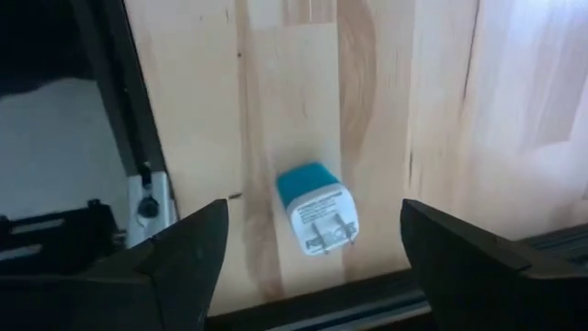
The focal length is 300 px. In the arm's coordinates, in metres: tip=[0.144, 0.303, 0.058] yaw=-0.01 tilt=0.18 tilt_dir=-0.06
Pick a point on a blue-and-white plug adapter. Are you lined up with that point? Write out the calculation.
Blue-and-white plug adapter: pixel (317, 199)
Spot straight below the gripper: (289, 156)
Offset right in the image ≈ 0.007 m
Offset up in the image ≈ -0.010 m
Image right, in the arm's axes = (cos(yaw), sin(yaw)) = (cos(-0.01), sin(-0.01)) = (1.000, -0.010)
Image up, in the arm's axes = (-sin(yaw), cos(yaw)) = (0.010, 1.000)
Move = offset right × image right + offset up × image up = 0.007 × (1.000, -0.010) + (-0.010) × (0.010, 1.000) = (0.007, -0.010) m
Goal = tip + move = (0.144, 0.303) + (0.007, -0.010) = (0.151, 0.293) m
Distance to move = √(0.007² + (-0.010)²) = 0.012 m
Lined up (within 0.02 m)? 0.012 < 0.02, so yes
